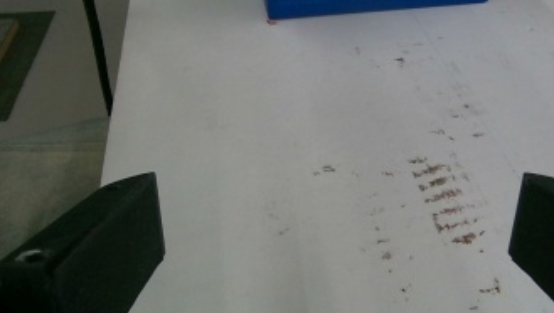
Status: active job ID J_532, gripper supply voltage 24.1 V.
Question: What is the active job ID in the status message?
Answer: The active job ID is J_532.

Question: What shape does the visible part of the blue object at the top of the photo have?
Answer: The visible part is a long strip with a straight lower edge.

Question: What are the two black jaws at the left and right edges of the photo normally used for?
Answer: Gripping and holding objects

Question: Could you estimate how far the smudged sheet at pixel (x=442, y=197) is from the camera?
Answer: Roughly 24.9 cm

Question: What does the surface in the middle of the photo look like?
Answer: It is a flat, white surface with dark brownish scuff marks on it.

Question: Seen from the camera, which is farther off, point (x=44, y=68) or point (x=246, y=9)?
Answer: Point (x=44, y=68)

